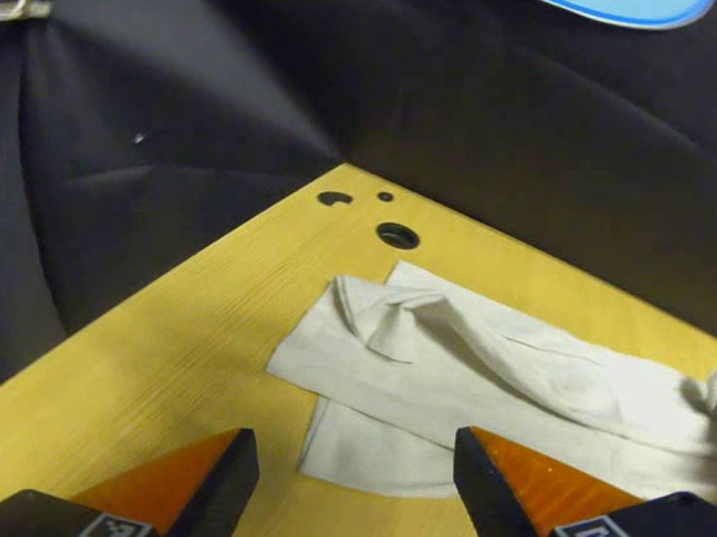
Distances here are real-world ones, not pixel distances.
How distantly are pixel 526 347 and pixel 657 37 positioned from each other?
38.3 centimetres

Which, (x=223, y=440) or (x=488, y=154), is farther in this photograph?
(x=488, y=154)

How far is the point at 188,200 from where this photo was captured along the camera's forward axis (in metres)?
0.607

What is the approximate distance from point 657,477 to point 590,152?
399mm

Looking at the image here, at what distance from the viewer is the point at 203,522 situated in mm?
84

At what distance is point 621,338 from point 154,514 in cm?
52.3

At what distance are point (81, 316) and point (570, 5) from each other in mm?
845

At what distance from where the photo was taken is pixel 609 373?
0.367 m

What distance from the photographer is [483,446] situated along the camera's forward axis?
12.9cm

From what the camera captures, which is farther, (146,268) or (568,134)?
(146,268)

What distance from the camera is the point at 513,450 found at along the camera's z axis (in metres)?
0.123

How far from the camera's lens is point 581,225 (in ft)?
1.614

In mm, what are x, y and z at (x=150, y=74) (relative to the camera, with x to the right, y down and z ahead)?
(-283, -294, 456)

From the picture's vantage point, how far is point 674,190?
380 millimetres

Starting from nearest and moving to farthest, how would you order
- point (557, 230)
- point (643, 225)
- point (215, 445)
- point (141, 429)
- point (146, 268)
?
1. point (215, 445)
2. point (141, 429)
3. point (643, 225)
4. point (557, 230)
5. point (146, 268)

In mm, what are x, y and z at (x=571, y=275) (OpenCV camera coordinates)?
(301, 13, 534)

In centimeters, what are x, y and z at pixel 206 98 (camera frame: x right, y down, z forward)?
(-21.2, -26.6, 50.5)

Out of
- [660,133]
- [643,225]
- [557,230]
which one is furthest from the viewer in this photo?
[557,230]

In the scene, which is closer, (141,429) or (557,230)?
(141,429)

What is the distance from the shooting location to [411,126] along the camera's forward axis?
0.504 metres

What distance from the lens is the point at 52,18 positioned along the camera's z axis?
12.94 inches

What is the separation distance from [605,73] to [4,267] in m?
0.828

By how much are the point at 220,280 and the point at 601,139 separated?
43.2cm
